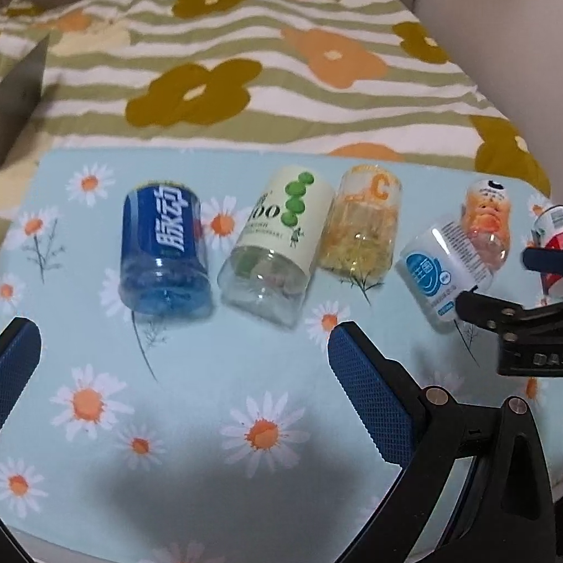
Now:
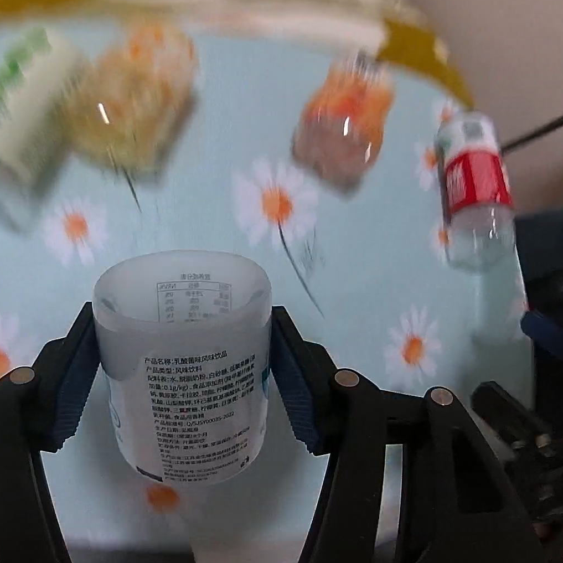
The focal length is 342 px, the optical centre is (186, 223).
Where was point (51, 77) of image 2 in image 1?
[323, 208]
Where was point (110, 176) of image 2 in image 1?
[347, 284]
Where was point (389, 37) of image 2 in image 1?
[483, 140]
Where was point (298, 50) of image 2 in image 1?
[441, 174]
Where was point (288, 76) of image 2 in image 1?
[440, 197]
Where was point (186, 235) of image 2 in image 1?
[401, 323]
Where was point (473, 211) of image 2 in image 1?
out of view
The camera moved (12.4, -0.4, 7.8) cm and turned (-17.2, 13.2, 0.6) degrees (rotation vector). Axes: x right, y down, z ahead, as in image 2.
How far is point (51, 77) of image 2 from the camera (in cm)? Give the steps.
Same point in image 1: (323, 208)
Lens distortion: too large to triangulate
Depth ≈ 17.3 cm
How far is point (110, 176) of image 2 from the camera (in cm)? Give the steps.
Same point in image 1: (347, 284)
Lens distortion: too large to triangulate
Depth ≈ 22.0 cm
